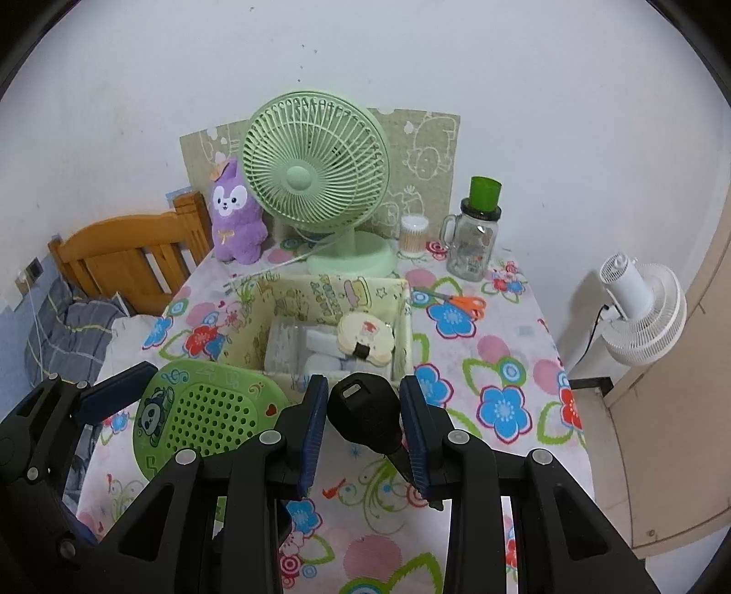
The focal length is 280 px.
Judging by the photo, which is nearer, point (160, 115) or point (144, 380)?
point (144, 380)

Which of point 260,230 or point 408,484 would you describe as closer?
point 408,484

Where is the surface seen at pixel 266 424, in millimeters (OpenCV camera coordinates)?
(-40, 45, 104)

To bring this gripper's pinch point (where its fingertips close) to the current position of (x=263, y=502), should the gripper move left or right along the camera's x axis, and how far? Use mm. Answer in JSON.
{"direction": "left", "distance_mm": 25}

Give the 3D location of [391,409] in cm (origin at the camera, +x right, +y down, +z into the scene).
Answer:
(1.2, 4.1, 11.5)

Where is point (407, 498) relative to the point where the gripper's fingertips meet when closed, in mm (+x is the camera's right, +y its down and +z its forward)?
(45, 158, 118)

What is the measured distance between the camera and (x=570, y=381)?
1.03 meters

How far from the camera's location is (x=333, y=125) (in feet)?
0.88

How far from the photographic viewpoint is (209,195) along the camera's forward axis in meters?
0.55

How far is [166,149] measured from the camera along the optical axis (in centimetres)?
45.6

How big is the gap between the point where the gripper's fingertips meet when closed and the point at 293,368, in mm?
214

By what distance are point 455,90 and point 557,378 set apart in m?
0.52

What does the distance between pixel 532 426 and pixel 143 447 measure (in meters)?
0.39

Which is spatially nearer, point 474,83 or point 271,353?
point 271,353

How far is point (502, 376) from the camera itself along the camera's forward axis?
351mm

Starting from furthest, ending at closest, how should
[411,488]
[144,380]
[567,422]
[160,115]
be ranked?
1. [160,115]
2. [567,422]
3. [411,488]
4. [144,380]

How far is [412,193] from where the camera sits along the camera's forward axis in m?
0.54

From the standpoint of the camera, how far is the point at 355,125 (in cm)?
27.0

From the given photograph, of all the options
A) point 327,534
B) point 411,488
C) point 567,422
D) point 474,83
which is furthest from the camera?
point 474,83

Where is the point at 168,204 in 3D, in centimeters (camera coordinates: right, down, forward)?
(-50.6, -28.3, 56.1)

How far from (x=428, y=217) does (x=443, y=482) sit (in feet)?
1.90

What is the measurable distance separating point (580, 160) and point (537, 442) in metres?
0.57

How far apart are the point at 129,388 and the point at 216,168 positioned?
56.0 cm

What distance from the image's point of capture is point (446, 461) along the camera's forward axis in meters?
0.07

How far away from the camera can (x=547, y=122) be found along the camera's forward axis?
374 mm

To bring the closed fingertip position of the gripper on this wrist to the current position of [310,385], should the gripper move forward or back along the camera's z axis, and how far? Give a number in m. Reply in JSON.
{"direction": "back", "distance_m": 0.019}

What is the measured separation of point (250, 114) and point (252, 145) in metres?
0.22
